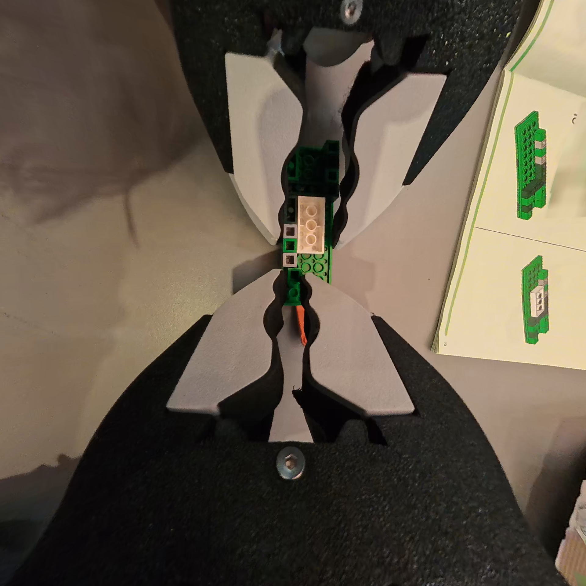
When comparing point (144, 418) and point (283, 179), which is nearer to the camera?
point (144, 418)

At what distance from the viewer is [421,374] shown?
7.2cm

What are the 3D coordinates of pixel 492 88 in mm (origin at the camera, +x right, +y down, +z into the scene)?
(134, -138, 165)

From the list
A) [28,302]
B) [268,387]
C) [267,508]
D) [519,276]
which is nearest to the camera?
[267,508]

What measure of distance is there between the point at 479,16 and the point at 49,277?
0.721 ft

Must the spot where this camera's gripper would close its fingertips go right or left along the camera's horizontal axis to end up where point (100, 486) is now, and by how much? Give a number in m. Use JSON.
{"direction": "left", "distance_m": 0.039}

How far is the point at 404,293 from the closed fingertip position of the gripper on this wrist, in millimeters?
90

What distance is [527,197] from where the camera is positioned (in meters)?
0.179

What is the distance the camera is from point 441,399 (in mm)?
66

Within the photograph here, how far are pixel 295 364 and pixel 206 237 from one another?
10.5 cm

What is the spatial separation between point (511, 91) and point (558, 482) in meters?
0.339

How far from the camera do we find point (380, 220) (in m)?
0.169

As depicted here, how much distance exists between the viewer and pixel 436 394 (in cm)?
6.7

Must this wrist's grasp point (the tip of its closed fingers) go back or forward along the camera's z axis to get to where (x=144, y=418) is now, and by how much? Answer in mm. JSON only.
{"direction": "back", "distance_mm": 83}

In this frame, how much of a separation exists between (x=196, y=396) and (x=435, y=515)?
0.057 meters

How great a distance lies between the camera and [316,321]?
0.092 meters

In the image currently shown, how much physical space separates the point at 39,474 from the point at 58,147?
0.669 feet

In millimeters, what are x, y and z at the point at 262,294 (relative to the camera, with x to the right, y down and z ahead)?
(-13, 1, 106)

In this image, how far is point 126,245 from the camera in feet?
0.486

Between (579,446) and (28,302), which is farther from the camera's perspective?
(579,446)

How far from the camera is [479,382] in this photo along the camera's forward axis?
0.664 feet

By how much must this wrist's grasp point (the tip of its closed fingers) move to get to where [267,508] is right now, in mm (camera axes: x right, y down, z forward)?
(-5, 47, -100)

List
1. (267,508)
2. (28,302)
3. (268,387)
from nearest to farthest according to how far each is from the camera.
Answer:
(267,508) < (268,387) < (28,302)

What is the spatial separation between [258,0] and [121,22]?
12.5 centimetres

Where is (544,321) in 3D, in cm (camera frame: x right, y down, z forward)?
(20.3, 2.3, 19.9)

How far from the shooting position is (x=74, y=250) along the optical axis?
0.144 meters
